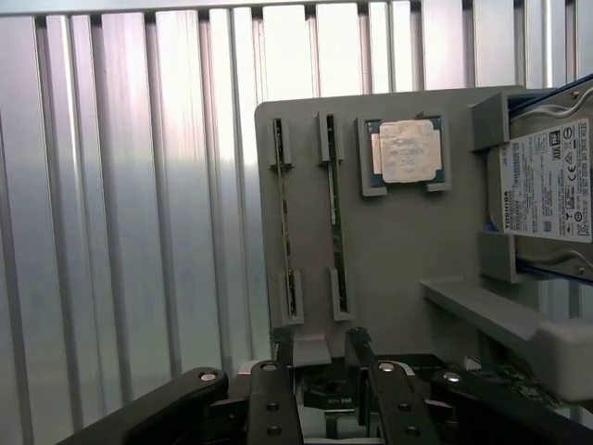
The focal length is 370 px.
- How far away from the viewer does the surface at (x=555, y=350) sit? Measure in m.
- I'd say 0.143 metres.
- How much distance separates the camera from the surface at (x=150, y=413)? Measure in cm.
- Maybe 8.3 centimetres.
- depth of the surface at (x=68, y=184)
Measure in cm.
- The depth is 27.4 centimetres.
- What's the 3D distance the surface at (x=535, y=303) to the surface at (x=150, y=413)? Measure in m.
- Approximately 0.297 metres.
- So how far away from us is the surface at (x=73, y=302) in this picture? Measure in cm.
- Looks like 27.8 centimetres.
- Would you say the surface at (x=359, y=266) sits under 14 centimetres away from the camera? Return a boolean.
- false
